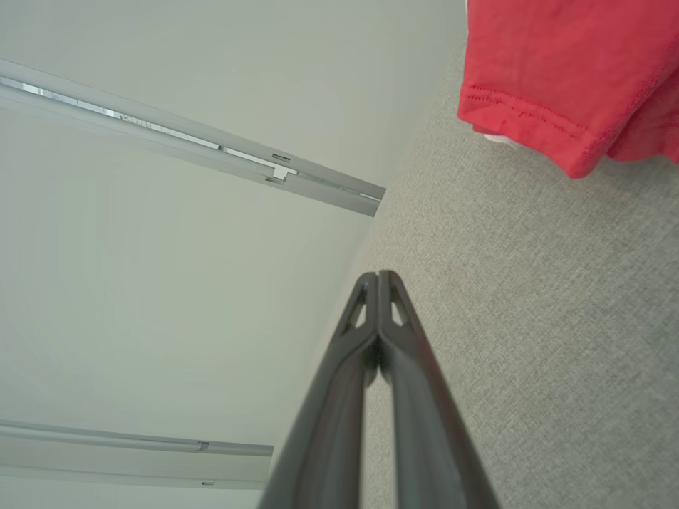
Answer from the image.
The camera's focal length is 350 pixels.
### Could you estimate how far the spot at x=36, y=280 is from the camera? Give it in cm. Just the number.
75.0

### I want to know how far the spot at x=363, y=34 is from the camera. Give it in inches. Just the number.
22.5

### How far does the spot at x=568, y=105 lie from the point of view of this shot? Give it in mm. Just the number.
127

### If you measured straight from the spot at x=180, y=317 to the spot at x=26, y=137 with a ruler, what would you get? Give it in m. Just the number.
0.440

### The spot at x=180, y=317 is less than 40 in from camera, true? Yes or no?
yes

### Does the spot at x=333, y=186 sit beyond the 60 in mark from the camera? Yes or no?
no

